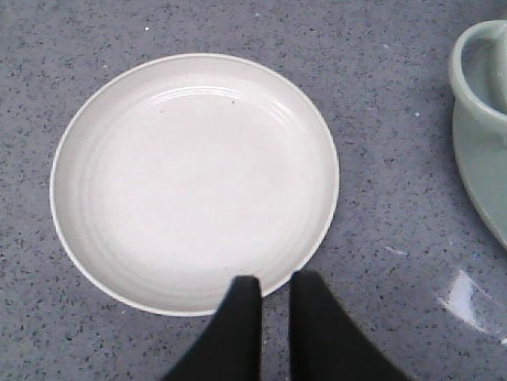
To keep away from the cream plate located at (196, 178), should the gripper head left or head right?
Answer:
right
Does a forward translation of 0.1 meters carry the gripper's fingertips past the point level with the cream plate located at (196, 178)? Write 1 for yes and 0 for no.
Answer:
0
